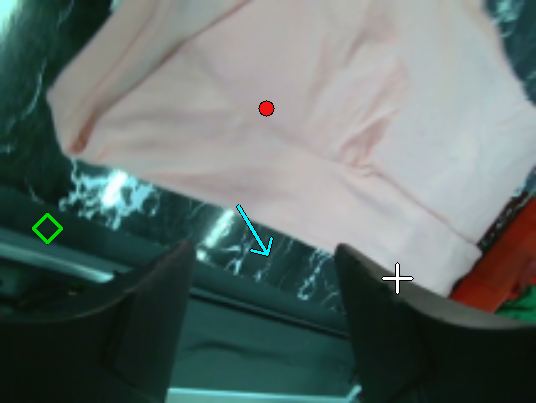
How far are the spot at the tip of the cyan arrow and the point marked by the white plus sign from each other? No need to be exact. about 28 cm
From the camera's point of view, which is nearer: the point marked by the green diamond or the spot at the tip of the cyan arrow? the point marked by the green diamond
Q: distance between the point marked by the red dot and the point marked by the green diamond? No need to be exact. about 20 cm
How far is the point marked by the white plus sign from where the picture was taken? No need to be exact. about 10 cm
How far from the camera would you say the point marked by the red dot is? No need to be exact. about 28 cm
